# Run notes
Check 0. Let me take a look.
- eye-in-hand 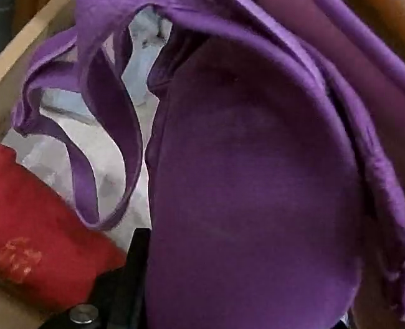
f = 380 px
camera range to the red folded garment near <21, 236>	18.2 centimeters.
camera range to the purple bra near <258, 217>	7.4 centimeters.
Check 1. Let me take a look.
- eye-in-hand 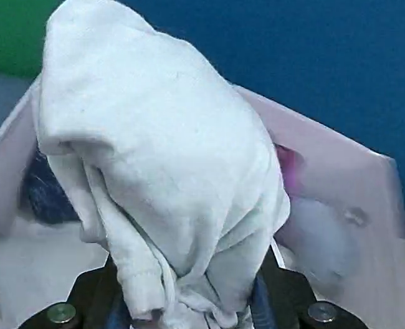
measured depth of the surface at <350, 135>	47.2 centimeters.
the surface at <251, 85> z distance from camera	41.5 centimeters.
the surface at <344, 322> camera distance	7.4 centimeters.
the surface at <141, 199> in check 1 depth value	8.3 centimeters.
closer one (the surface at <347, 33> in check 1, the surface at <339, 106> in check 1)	The surface at <347, 33> in check 1.
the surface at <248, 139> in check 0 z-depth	7.7 centimeters.
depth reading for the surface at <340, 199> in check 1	34.8 centimeters.
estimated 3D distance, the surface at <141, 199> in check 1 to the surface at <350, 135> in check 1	44.2 centimeters.
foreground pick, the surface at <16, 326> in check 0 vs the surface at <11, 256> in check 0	The surface at <16, 326> in check 0.
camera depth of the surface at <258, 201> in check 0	7.4 centimeters.
